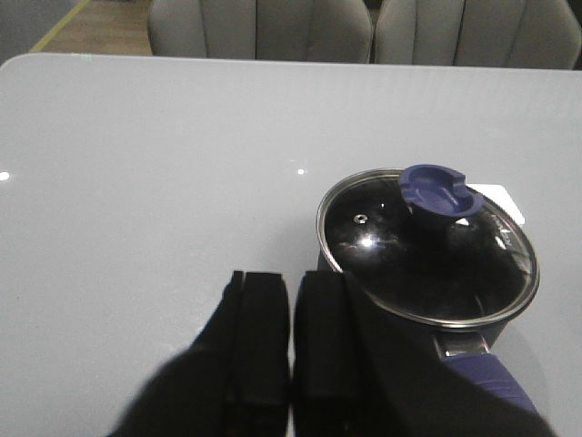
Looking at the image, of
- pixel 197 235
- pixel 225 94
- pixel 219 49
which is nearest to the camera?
pixel 197 235

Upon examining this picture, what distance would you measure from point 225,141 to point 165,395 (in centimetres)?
55.2

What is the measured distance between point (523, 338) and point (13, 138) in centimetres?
62.1

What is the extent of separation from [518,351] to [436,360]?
36.4 cm

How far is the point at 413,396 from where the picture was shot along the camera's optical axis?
6.8 centimetres

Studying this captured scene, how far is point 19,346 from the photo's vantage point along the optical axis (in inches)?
14.11

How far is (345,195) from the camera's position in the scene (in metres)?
0.398

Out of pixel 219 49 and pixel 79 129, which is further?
pixel 219 49

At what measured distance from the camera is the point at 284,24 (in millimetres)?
1058

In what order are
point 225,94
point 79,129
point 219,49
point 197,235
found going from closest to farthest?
1. point 197,235
2. point 79,129
3. point 225,94
4. point 219,49

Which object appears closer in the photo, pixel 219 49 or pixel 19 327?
pixel 19 327

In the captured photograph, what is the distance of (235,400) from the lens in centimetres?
7.5

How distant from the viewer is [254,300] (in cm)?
10.0

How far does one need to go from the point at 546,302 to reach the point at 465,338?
0.602 ft

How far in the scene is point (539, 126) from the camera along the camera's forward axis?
698 mm

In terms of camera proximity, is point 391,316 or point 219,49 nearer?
point 391,316

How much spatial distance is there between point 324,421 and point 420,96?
2.407 feet

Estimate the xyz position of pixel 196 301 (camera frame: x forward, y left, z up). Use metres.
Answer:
(0.401, 0.085, -0.093)

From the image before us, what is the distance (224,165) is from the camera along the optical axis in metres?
0.563

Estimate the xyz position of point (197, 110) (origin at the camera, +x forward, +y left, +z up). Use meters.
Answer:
(0.664, 0.140, 0.130)

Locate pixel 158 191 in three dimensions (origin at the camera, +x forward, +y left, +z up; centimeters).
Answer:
(51.6, 15.4, 0.8)

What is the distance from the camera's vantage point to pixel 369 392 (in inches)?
3.02

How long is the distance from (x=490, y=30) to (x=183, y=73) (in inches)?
30.57
